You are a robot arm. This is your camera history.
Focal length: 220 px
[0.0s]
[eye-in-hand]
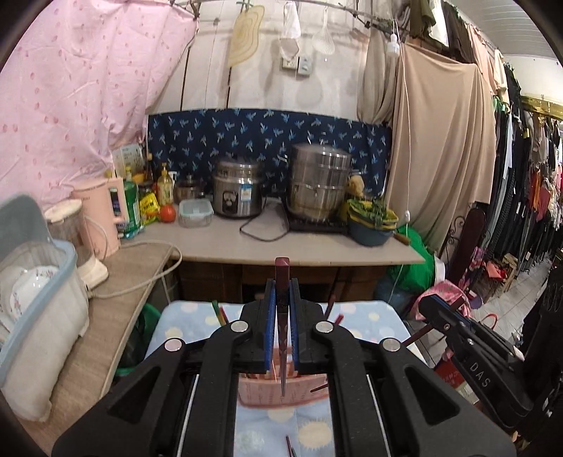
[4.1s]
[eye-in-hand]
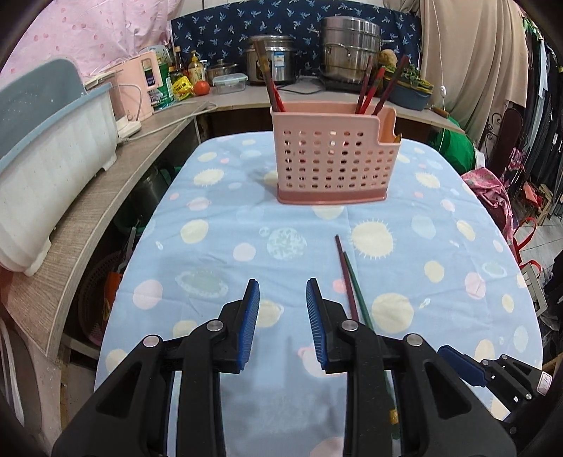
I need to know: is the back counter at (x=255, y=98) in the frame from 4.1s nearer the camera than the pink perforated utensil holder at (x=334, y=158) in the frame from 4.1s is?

no

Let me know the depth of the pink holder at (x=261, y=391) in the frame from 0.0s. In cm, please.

26.9 cm

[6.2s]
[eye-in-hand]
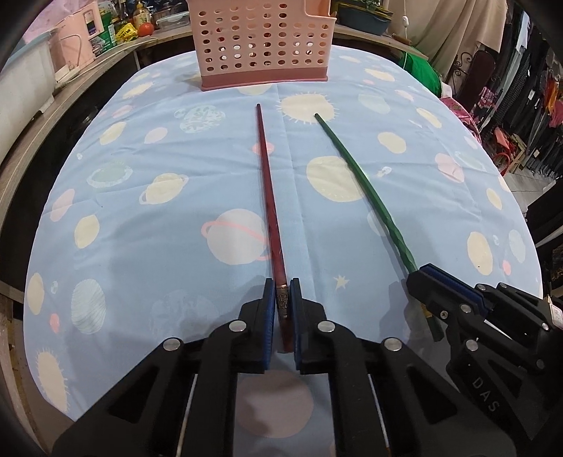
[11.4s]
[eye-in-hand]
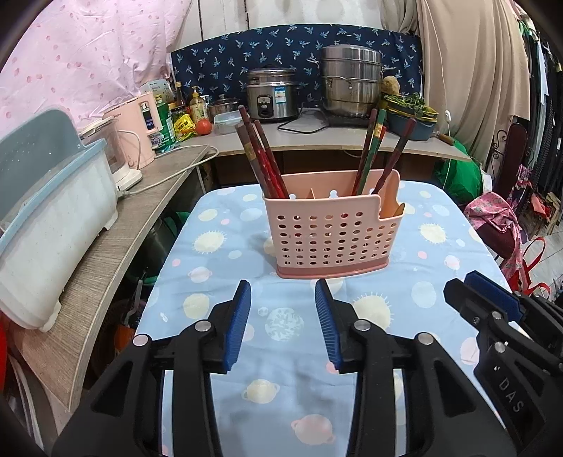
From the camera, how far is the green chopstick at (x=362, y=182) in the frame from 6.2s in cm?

17.0 cm

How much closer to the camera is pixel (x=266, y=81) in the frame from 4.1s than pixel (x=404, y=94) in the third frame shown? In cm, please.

7.6 cm

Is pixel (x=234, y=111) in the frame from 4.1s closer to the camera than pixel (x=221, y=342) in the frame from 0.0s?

no

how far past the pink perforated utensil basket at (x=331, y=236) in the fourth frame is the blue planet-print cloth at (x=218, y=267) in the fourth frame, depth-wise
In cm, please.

8.9 cm

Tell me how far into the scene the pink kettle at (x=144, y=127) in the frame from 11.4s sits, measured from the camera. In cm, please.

57.1 cm

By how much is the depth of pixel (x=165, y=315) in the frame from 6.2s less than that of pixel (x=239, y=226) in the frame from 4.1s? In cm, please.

19.2 cm

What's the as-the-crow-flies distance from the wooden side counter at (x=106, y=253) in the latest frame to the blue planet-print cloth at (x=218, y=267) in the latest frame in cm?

23.2 cm

